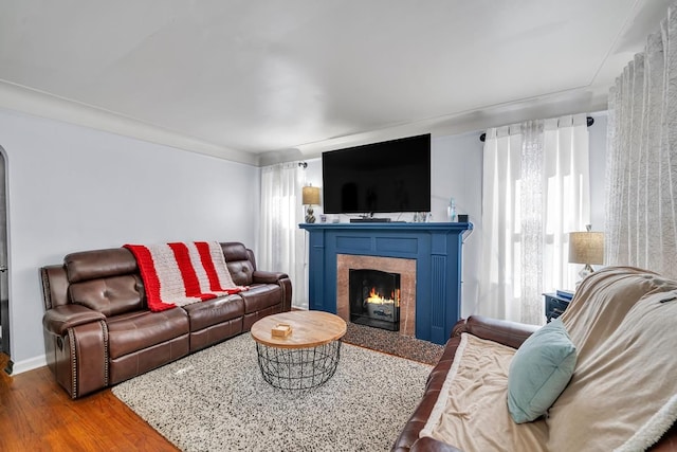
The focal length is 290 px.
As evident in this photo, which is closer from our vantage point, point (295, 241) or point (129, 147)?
point (129, 147)

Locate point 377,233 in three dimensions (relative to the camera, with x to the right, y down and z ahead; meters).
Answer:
(0.46, 0.09, 3.48)

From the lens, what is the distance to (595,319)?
1.24 meters

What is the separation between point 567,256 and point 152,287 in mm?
4094

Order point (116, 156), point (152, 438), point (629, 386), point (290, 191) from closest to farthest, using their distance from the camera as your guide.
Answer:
point (629, 386), point (152, 438), point (116, 156), point (290, 191)

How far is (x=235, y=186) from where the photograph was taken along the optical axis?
4656mm

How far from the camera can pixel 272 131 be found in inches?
145

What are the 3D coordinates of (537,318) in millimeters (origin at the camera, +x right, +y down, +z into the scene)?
(1919, 886, 2811)

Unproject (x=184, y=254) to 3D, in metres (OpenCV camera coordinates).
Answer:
(-1.86, 0.35, 3.54)

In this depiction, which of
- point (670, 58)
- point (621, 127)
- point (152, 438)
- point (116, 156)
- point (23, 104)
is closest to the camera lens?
point (670, 58)

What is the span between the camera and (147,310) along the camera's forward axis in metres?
2.90

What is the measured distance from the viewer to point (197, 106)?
2891 mm

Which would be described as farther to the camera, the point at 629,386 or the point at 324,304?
the point at 324,304

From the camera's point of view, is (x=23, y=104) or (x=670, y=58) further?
(x=23, y=104)

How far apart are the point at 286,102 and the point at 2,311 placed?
3366 millimetres

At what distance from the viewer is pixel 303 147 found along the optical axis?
4.37 m

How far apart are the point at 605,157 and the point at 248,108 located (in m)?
3.38

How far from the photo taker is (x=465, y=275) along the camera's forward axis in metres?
3.29

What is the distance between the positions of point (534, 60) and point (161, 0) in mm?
2394

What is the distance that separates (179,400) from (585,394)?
2339mm

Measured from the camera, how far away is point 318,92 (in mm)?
2590

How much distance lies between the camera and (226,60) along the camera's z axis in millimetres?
2074

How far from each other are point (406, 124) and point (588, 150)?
1.75 meters
